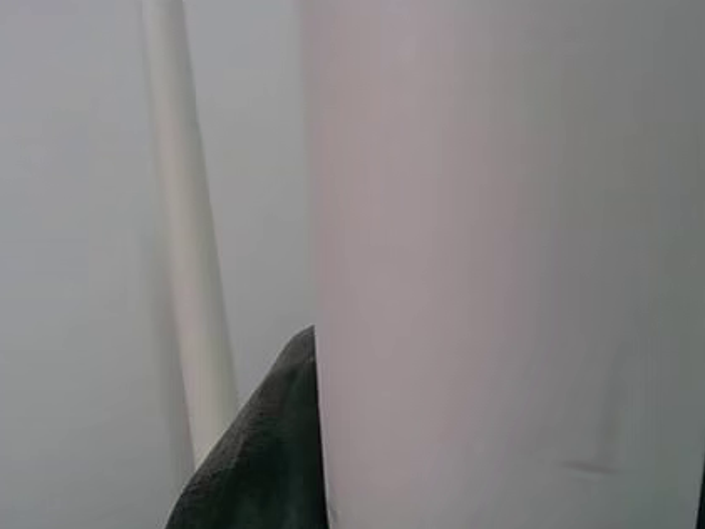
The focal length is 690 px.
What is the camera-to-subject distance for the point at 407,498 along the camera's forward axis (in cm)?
5.4

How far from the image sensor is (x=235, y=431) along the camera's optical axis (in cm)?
6.7

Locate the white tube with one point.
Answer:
(528,328)

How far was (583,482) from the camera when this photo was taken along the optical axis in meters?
0.05

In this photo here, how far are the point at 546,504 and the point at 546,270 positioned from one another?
0.02 m

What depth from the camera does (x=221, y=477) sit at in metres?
0.06

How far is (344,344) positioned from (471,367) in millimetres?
11

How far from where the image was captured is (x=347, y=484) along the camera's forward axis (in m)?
0.06

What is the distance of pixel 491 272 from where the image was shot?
5.2cm

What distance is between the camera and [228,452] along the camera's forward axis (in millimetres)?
64

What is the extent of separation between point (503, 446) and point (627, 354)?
0.01 metres

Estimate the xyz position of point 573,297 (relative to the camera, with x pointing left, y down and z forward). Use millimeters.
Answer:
(-17, 2, 51)

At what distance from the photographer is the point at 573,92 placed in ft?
0.17

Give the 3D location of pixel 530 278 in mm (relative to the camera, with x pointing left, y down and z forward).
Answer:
(-13, 1, 51)
